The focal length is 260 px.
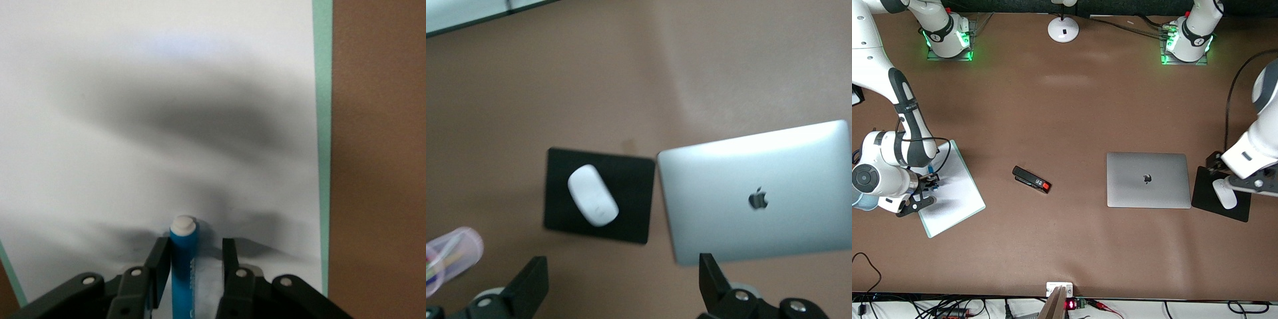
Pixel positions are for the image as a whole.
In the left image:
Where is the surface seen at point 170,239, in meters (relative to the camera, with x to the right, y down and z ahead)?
(-0.026, 0.047, 0.154)

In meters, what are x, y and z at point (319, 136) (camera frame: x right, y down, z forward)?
(0.058, -0.014, 0.143)

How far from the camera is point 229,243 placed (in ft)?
0.49

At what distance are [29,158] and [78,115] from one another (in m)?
0.04

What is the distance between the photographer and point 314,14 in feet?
0.41

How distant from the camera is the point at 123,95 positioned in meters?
0.14

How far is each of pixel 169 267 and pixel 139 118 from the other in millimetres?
93

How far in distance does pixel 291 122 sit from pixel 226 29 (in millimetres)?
59

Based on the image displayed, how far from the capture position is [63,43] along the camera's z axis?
0.441ft

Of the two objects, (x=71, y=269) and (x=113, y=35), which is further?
(x=71, y=269)

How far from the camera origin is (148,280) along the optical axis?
0.11 metres

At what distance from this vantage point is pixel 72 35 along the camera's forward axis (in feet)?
0.44

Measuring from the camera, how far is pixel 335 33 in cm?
12.9

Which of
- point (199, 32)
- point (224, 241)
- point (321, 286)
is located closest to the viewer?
point (199, 32)

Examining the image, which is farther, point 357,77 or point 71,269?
point 71,269

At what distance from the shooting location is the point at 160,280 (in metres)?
0.13

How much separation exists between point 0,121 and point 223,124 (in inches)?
5.08

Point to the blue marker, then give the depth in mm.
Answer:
(182, 265), 153 mm
